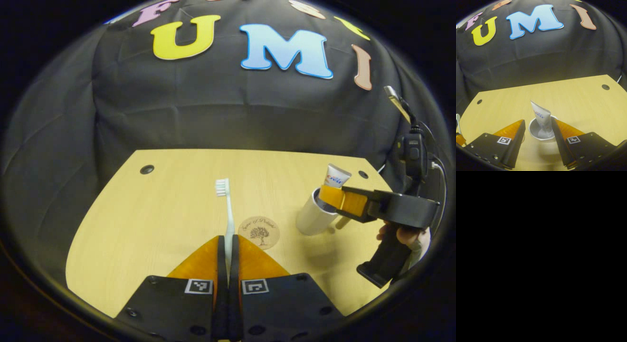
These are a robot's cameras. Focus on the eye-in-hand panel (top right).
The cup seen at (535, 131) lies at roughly 17.3 centimetres from the camera.
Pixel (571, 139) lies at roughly 6.2 centimetres from the camera.
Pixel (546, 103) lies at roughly 32.1 centimetres from the camera.
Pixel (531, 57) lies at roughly 43.3 centimetres from the camera.
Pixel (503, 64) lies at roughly 46.6 centimetres from the camera.
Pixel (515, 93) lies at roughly 42.3 centimetres from the camera.
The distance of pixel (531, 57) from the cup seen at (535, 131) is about 43.0 centimetres.
